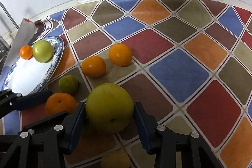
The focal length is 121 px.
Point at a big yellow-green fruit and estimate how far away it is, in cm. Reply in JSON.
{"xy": [109, 108], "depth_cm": 9.9}
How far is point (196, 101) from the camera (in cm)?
11.5
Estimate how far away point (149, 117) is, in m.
0.091
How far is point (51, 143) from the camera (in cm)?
5.9
